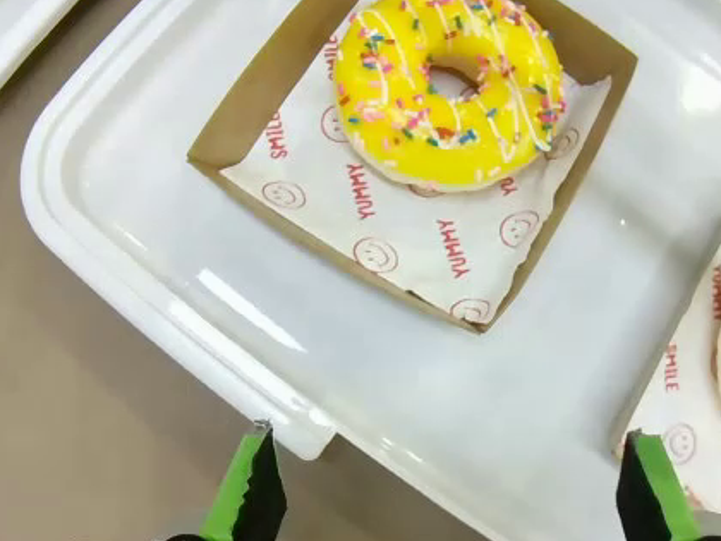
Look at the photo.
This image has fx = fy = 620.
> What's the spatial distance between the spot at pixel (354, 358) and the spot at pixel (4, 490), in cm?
17.3 cm
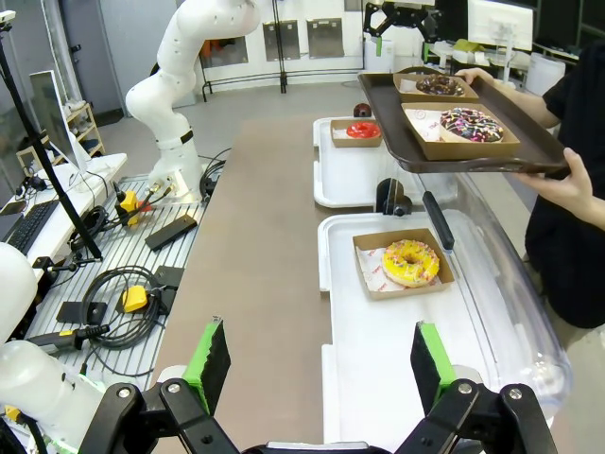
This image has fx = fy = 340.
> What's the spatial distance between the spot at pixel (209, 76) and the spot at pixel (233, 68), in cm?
33.0 cm
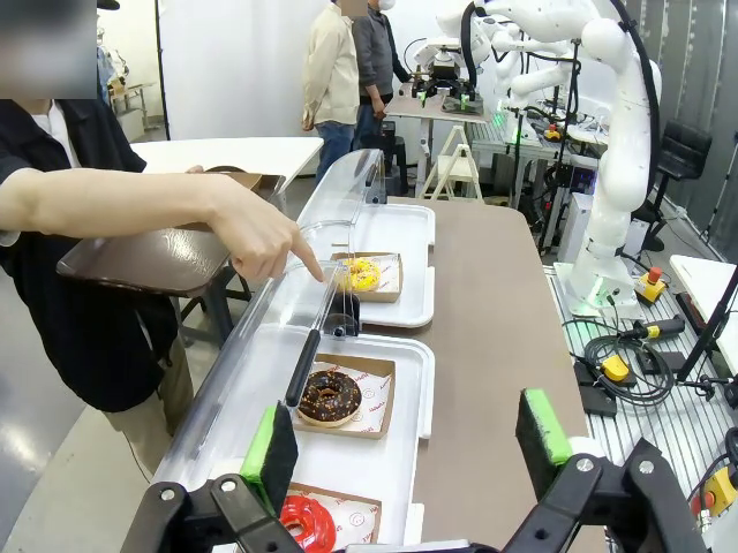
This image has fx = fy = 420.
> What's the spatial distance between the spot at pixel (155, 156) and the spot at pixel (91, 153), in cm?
116.7 cm
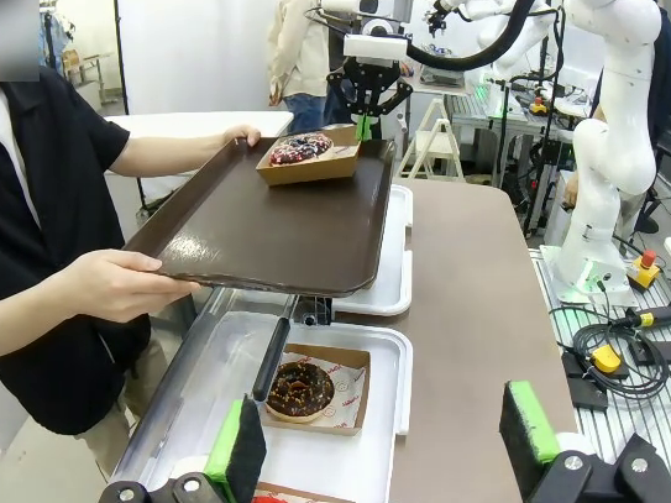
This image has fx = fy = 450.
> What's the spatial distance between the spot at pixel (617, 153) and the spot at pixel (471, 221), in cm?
36.2 cm
